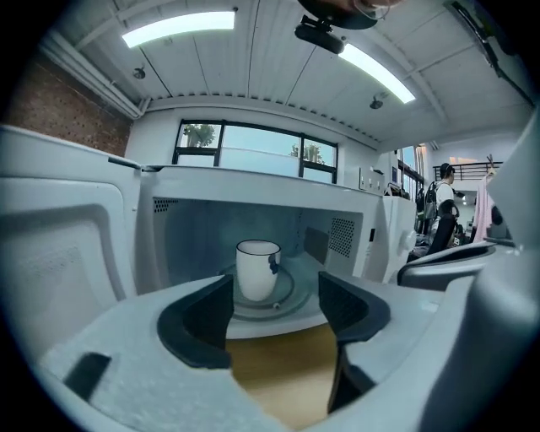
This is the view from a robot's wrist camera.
Find the depth of the white cup at column 257, row 270.
a. 0.13 meters
b. 0.18 meters
b. 0.18 meters
How far is the spot at column 244, row 120 from me, looking through this camera?
a. 4.49 meters
b. 2.14 meters
c. 1.02 meters
d. 9.43 meters
b. 2.14 meters
Determine whether the spot at column 346, row 189 or the spot at column 207, row 158 is closer to the camera.
a. the spot at column 207, row 158
b. the spot at column 346, row 189
b. the spot at column 346, row 189
Identify whichever of the spot at column 375, row 217 and the spot at column 287, row 158 lies farther from the camera.
a. the spot at column 287, row 158
b. the spot at column 375, row 217
a. the spot at column 287, row 158
How far into the scene is the spot at column 344, row 165, counting from the camera?
a. 4.94 meters
b. 2.36 meters
c. 10.33 meters
d. 1.13 meters
b. 2.36 meters
Estimate depth: the spot at column 334, row 176.
a. 2.62 meters
b. 1.27 meters
a. 2.62 meters
What distance separates the white cup at column 257, row 270 from the spot at column 375, row 217?
a. 0.21 meters
b. 0.05 meters
c. 0.10 meters
a. 0.21 meters
